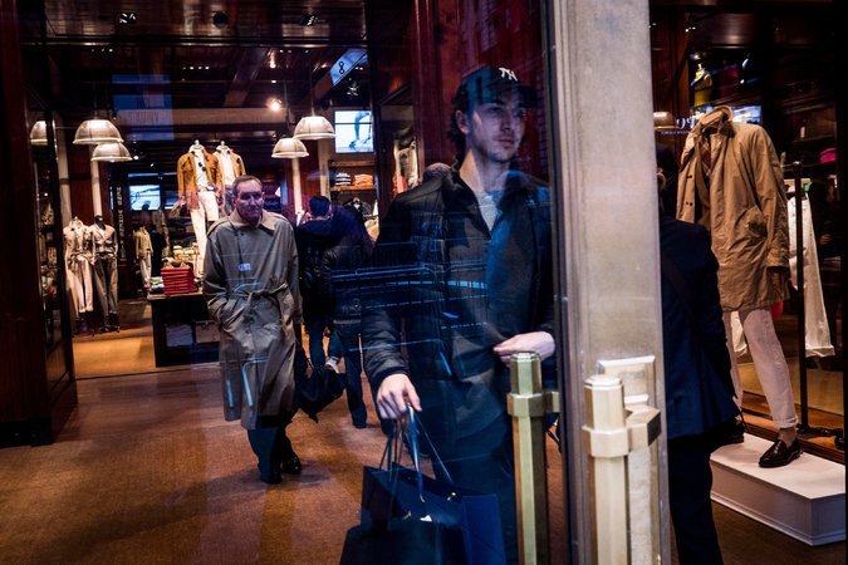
Q1. Length of the coat sleeve at [382, 301] (longest side)?
A1. 0.59 m

